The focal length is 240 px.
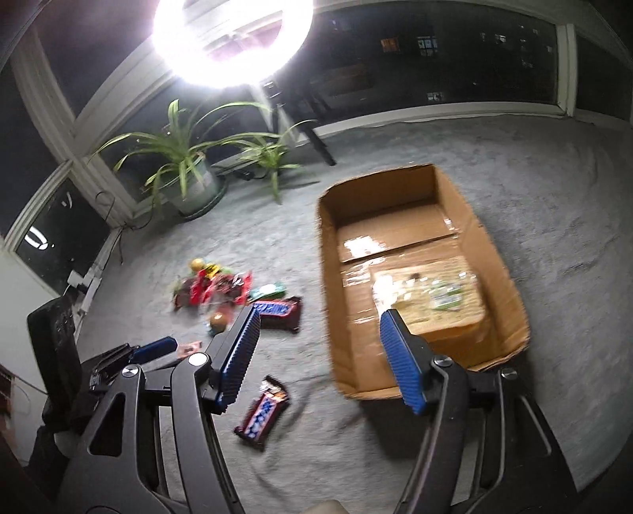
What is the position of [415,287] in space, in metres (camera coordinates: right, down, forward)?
(0.096, 0.036, 0.224)

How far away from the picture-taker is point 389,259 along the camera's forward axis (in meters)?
0.293

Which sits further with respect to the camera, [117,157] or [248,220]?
[117,157]

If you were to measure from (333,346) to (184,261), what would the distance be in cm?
37.9

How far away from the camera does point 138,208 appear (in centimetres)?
75.8

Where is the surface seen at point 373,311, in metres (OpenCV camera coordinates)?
(0.061, 0.068, 0.259)

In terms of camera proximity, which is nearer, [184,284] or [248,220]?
[184,284]

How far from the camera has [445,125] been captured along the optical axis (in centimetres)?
45.1

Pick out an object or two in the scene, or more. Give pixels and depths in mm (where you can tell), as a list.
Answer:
- bright ring light [234,35]
- round orange-topped snack [218,320]: 307 mm
- long open cardboard box [326,276]: 244 mm
- larger chocolate pack [279,312]: 283 mm
- dark chocolate bar [262,411]: 209 mm

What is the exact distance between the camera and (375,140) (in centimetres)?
48.7

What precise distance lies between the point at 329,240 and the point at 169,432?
36.0 centimetres

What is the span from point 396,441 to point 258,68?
53.2 cm

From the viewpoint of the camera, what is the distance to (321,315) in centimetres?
28.2

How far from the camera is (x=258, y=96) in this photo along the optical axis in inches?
18.38

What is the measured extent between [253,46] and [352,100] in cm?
30.1

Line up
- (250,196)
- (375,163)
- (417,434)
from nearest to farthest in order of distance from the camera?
1. (417,434)
2. (375,163)
3. (250,196)

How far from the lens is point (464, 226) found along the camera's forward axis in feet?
0.812

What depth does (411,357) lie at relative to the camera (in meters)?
0.077
